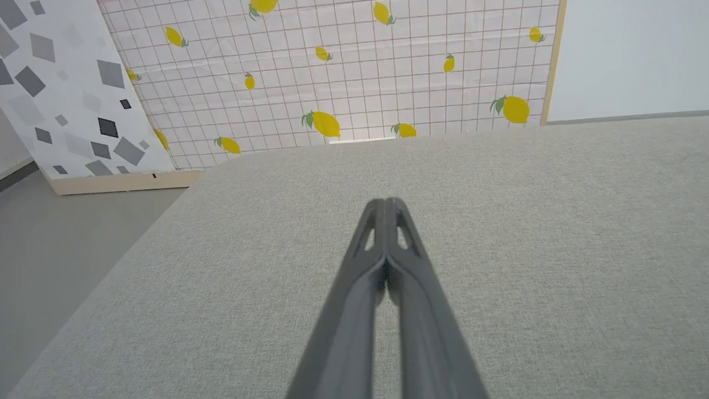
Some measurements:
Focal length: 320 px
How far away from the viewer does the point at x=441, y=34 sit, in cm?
Roughly 84.7 centimetres from the viewpoint.
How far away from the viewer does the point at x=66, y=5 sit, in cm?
Roughly 88.4 centimetres from the viewpoint.
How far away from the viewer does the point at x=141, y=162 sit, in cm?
Roughly 118.3 centimetres from the viewpoint.
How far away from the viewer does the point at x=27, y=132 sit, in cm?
Roughly 115.0 centimetres from the viewpoint.
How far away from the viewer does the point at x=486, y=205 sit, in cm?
Roughly 32.2 centimetres from the viewpoint.
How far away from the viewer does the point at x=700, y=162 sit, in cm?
Roughly 33.2 centimetres from the viewpoint.
